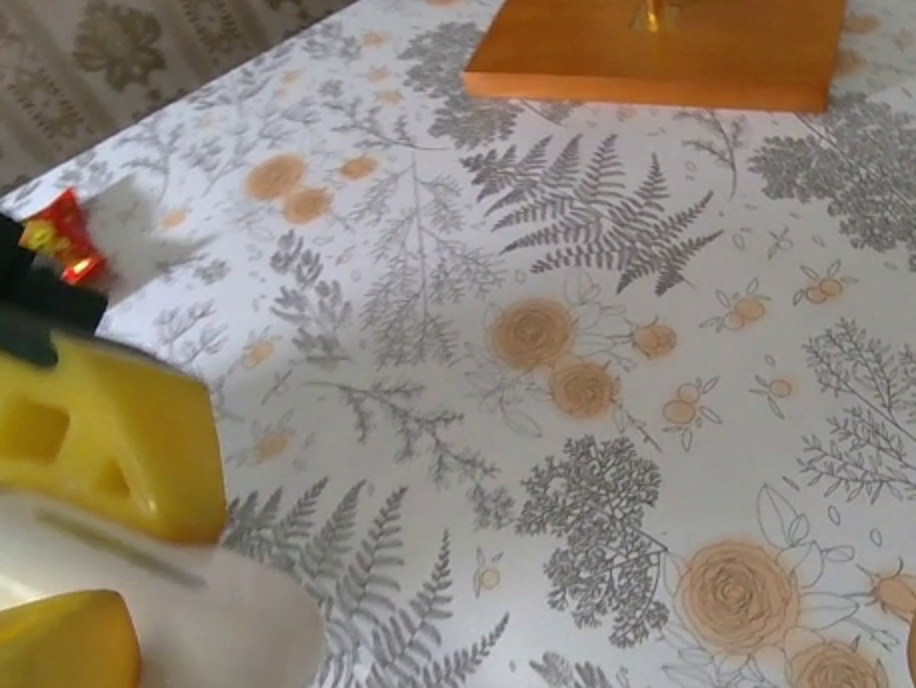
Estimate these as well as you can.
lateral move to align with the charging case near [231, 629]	3.9 centimeters left.
